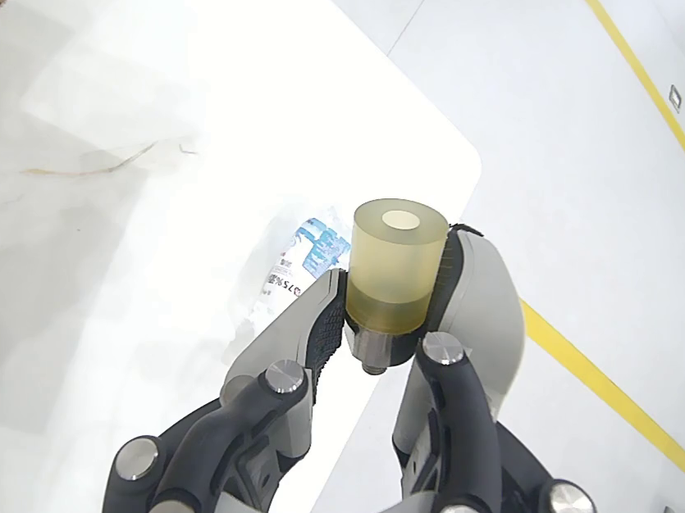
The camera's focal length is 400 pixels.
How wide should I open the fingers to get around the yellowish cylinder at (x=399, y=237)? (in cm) Around 2.3cm
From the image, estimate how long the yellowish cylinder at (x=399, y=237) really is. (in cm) Around 3.6cm
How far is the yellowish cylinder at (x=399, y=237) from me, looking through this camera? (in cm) Around 9.9cm
